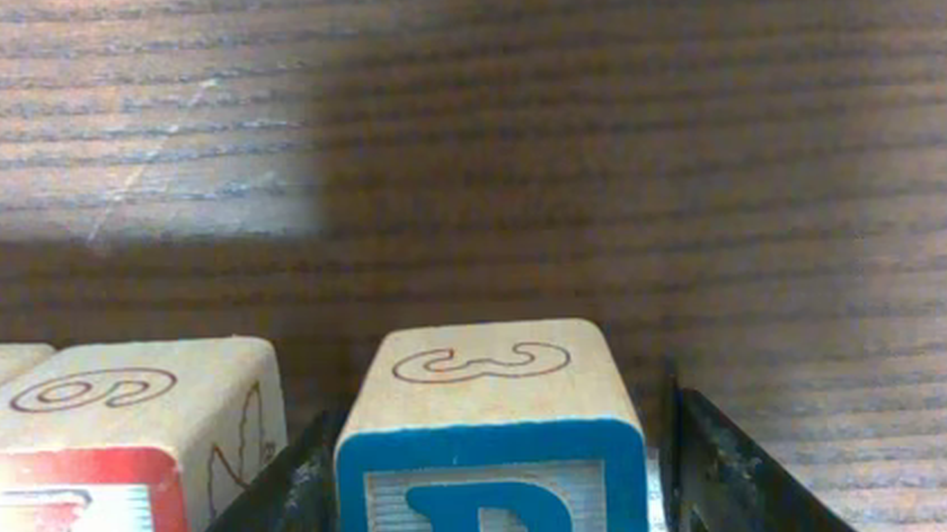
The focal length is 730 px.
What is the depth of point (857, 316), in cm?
9.7
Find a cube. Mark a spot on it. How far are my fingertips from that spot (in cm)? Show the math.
Where the fingertips would meet: at (494, 468), depth ≈ 9.5 cm
Cube: at (490, 442), depth ≈ 7.1 cm
Ahead = object depth - fingertip depth = 7.1 - 9.5 = -2.4 cm
Right of the fingertips ≈ 0.0 cm
Down from the fingertips ≈ -1.1 cm
Distance = √(ahead² + right² + down²) = √((-2.4)² + 0.0² + (-1.1)²) = 2.6 cm
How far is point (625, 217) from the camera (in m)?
0.095
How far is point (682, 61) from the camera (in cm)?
9.2
